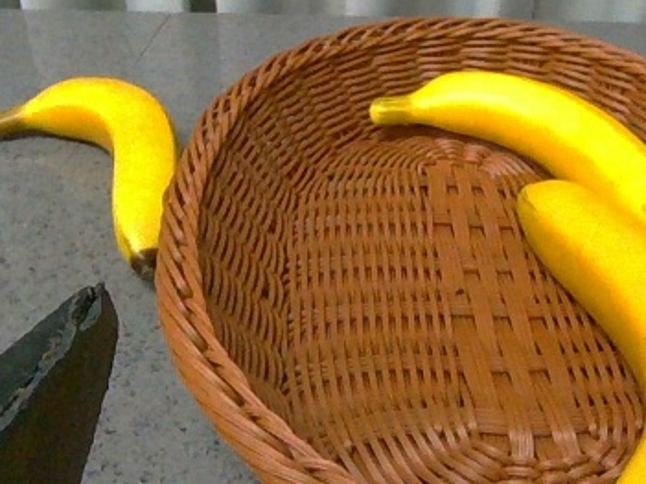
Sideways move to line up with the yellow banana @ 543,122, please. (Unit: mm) Right by 102 millimeters.
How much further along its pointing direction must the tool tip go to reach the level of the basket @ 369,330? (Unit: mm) 142 millimeters.
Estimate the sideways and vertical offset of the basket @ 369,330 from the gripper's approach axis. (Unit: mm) Right by 7 millimeters and down by 148 millimeters.
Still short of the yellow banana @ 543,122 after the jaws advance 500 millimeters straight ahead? No.
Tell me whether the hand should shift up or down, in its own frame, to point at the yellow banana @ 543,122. Down.
